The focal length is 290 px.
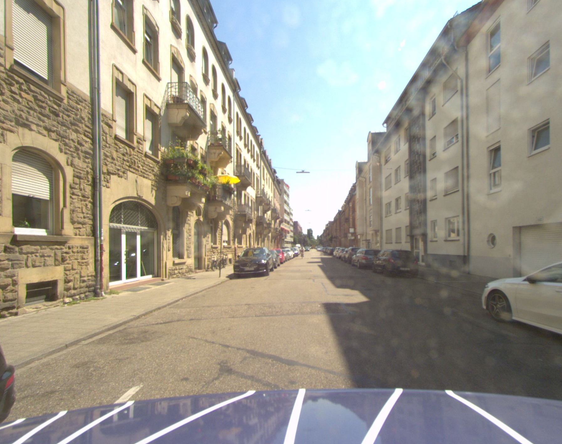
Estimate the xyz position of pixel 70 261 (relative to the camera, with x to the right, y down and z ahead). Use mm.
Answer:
(-5584, 1106, 8070)

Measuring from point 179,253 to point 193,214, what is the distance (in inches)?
103

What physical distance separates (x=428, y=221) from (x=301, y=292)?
45.3ft

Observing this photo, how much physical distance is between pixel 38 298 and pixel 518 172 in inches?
646

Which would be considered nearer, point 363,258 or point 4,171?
point 4,171

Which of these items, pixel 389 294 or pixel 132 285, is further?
pixel 132 285

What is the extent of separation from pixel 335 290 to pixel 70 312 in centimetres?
795

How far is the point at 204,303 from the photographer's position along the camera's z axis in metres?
9.06

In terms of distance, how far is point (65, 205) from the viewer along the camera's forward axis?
8.16 metres

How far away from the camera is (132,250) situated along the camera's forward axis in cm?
1238

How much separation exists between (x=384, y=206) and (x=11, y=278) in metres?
29.7

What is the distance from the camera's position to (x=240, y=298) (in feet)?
31.1

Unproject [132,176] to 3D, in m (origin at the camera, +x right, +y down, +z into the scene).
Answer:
(-5.41, -1.64, 11.23)

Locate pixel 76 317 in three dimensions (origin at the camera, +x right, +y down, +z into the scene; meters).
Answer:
(-4.86, 2.32, 7.09)

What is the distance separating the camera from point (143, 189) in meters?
11.9

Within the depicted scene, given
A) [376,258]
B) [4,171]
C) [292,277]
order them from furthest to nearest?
[376,258] → [292,277] → [4,171]

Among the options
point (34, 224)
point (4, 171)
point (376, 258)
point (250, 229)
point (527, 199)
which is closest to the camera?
point (4, 171)

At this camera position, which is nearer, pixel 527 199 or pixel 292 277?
pixel 527 199

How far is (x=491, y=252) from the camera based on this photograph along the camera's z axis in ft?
41.2

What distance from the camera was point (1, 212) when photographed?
257 inches

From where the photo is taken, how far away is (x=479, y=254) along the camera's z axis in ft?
43.9

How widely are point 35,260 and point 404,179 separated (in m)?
24.5

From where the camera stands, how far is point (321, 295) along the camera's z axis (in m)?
9.27
